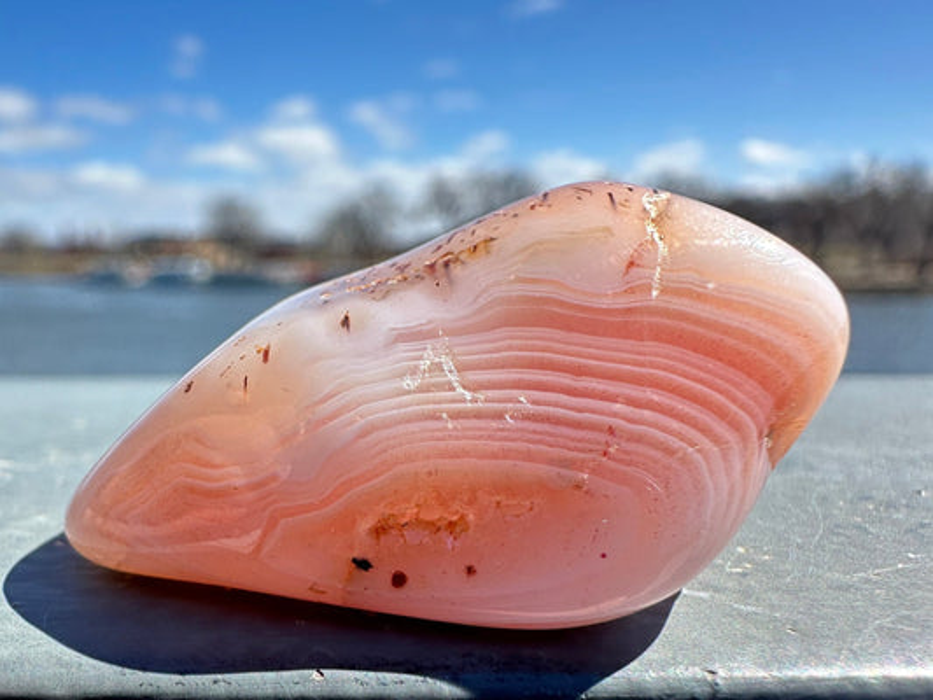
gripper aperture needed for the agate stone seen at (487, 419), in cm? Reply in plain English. The agate stone seen at (487, 419) has a width of 3 centimetres.
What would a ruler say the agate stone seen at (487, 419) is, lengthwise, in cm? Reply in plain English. In real life, the agate stone seen at (487, 419) is about 5 centimetres long.
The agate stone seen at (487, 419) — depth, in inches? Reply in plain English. From the viewpoint of this photo, the agate stone seen at (487, 419) is 3 inches away.
